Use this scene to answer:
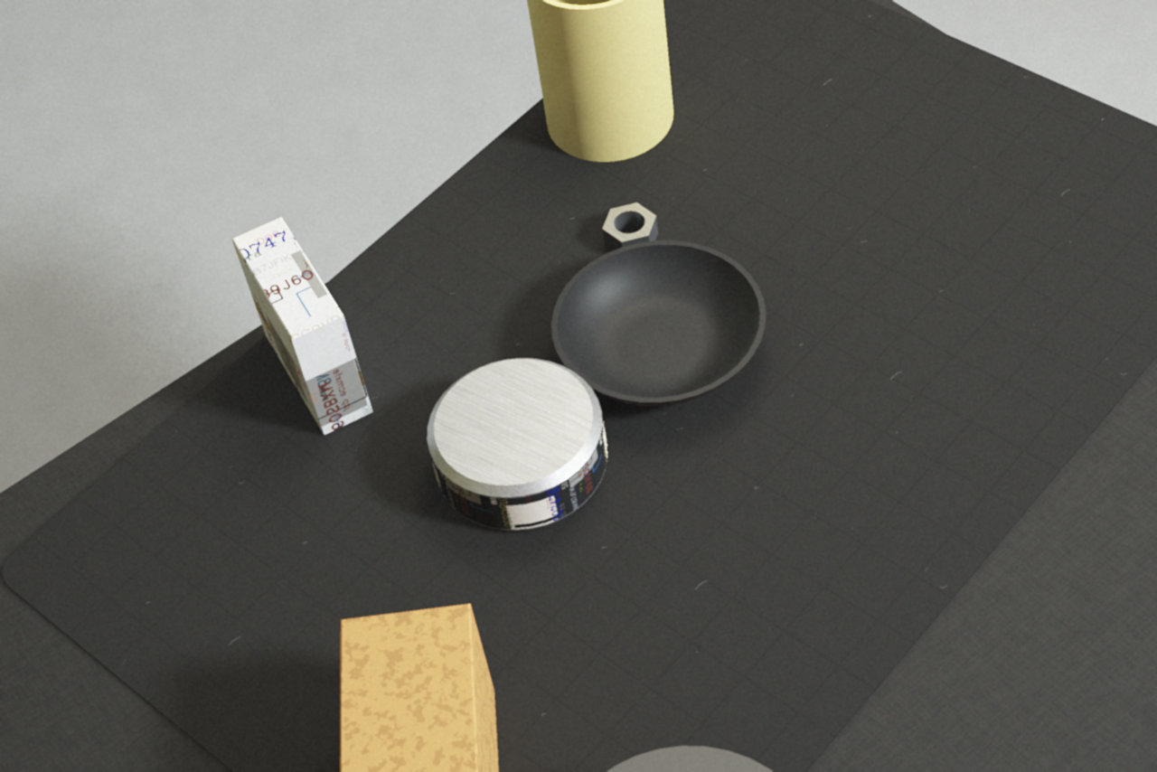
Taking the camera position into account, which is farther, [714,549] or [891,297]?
[891,297]

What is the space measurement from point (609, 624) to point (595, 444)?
87mm

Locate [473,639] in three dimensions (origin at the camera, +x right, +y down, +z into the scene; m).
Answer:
(-0.044, 0.107, 0.814)

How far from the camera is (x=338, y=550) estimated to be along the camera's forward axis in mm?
936

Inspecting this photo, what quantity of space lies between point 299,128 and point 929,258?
131.0 centimetres

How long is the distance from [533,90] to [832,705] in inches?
56.66

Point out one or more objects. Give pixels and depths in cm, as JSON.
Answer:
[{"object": "can", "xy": [518, 444], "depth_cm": 92.1}, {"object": "bowl", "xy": [659, 322], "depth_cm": 100.1}]

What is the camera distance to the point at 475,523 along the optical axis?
93.7 centimetres

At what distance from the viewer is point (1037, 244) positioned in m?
1.012

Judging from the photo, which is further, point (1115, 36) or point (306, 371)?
point (1115, 36)

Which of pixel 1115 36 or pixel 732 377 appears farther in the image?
pixel 1115 36

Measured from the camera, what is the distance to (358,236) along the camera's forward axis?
208.4 cm

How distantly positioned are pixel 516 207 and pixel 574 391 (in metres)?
0.171

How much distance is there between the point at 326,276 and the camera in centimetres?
205.2

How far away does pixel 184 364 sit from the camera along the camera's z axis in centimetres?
199.3

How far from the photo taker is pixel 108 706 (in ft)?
2.938

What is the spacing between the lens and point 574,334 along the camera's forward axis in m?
0.990

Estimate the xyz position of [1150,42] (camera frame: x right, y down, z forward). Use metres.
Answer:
(0.632, -0.379, 2.142)
